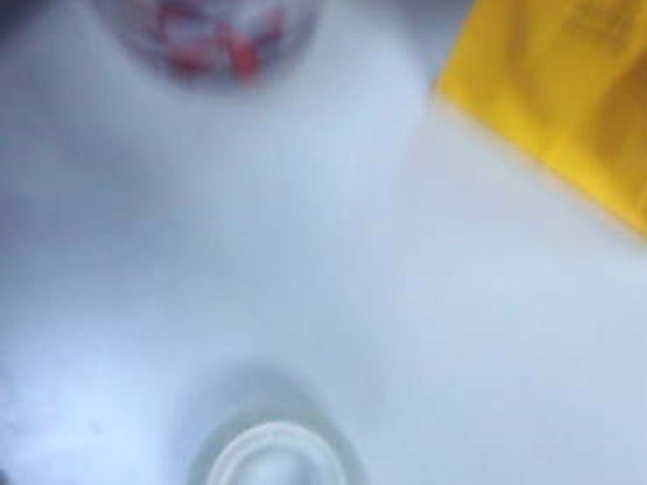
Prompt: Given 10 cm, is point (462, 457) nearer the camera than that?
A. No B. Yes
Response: A.

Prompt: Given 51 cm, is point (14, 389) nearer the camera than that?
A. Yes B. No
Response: A.

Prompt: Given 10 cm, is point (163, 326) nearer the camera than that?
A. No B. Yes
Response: A.

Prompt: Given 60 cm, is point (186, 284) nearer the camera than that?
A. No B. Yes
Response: B.

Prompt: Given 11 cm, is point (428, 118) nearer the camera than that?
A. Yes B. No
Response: B.

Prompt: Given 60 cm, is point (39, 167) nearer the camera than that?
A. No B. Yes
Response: B.

